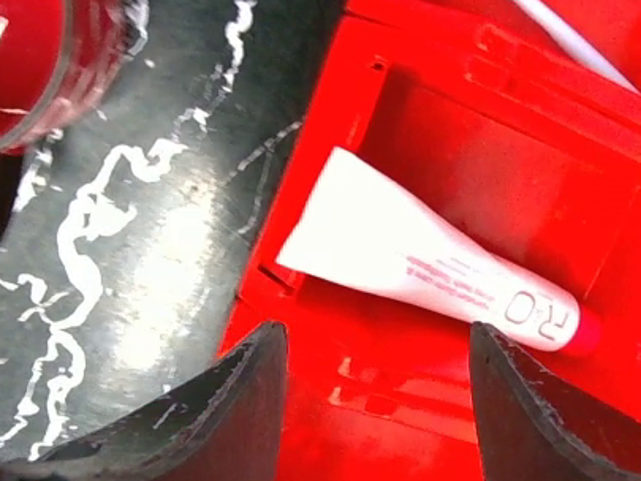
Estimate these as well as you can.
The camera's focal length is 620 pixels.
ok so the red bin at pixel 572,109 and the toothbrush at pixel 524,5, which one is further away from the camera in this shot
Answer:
The toothbrush
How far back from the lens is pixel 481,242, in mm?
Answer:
296 mm
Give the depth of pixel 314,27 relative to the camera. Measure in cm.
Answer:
26.7 cm
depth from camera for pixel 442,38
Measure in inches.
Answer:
8.1 in
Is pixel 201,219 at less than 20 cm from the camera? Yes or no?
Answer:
No
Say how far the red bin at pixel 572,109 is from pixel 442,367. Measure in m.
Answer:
0.108 m
